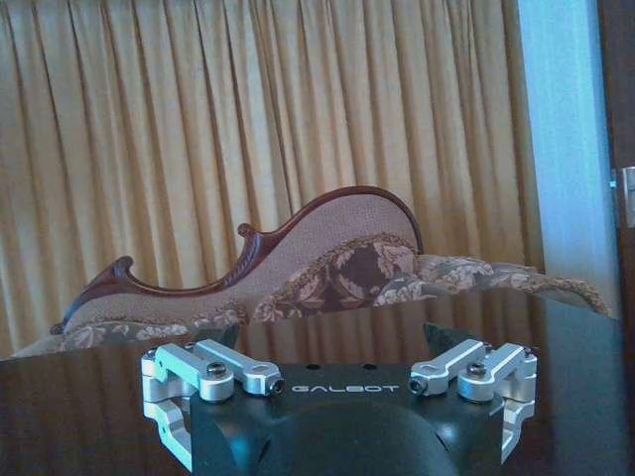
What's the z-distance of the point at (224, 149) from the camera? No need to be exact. 224 centimeters
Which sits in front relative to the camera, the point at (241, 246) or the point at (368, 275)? the point at (368, 275)
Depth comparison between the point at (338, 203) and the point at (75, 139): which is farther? the point at (75, 139)
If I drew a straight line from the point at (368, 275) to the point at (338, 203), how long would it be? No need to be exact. 42 centimeters
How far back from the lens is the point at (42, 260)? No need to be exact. 220 centimeters
